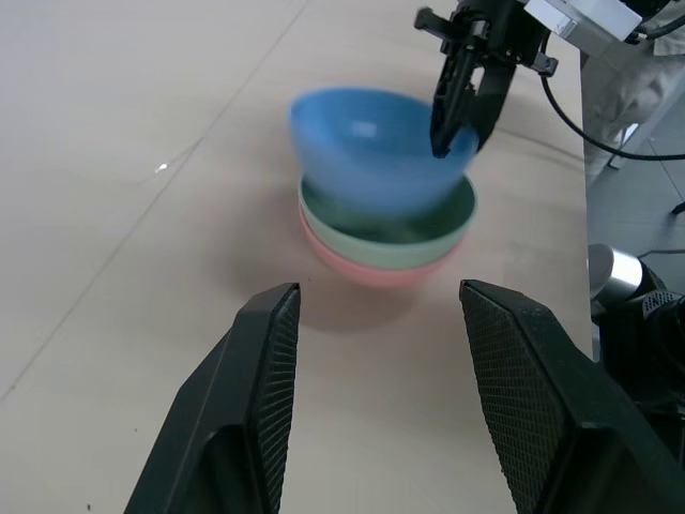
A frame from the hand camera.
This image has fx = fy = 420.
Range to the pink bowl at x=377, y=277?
About 11 inches.

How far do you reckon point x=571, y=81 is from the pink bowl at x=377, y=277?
It comes to 16 inches.

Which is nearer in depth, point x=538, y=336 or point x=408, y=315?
Point x=538, y=336, by the look of it.

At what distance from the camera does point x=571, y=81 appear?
20 inches, roughly.

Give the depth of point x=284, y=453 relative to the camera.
Point x=284, y=453 sits about 3 inches away.

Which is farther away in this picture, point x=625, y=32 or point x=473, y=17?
The more distant is point x=473, y=17.

